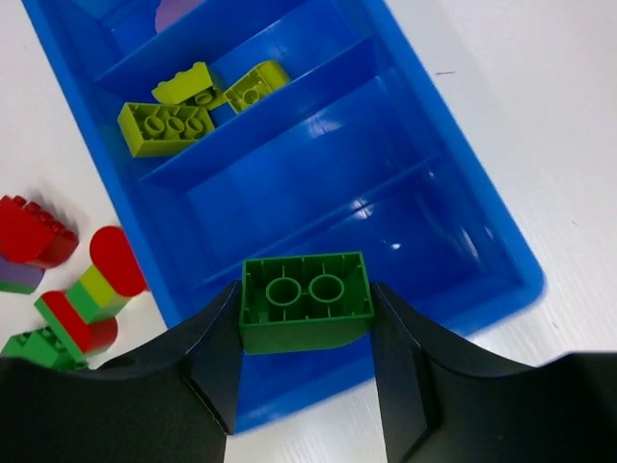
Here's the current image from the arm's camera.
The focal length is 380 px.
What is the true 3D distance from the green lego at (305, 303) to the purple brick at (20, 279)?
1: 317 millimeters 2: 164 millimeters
1
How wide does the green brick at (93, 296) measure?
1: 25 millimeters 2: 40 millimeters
2
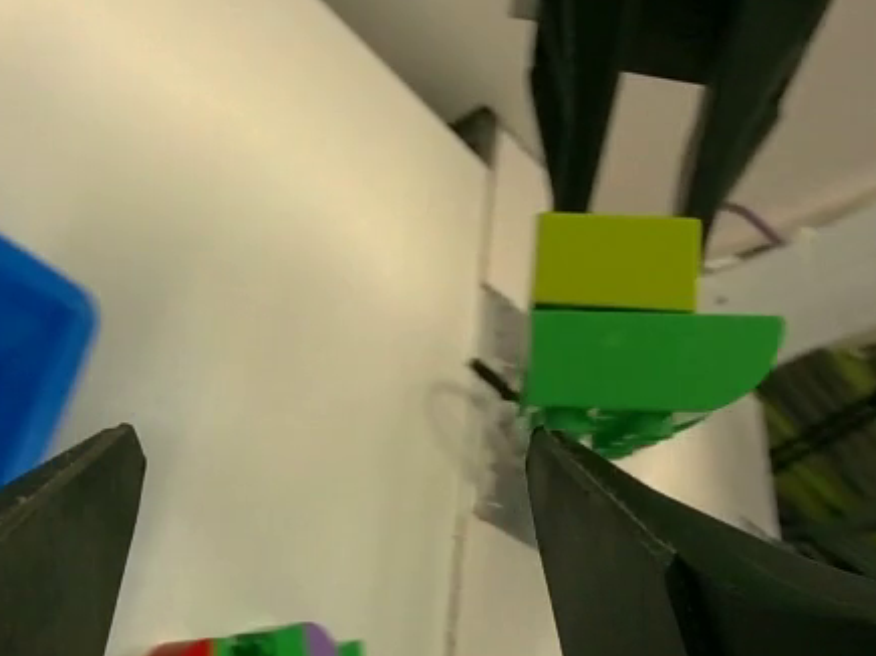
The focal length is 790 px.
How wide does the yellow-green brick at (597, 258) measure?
19 millimeters
